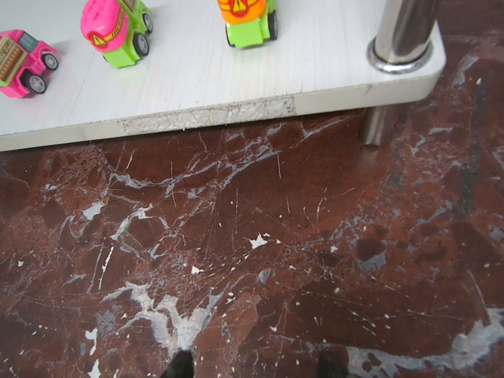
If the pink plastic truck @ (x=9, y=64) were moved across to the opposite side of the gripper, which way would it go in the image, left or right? Right.
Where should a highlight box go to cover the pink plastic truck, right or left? Left.
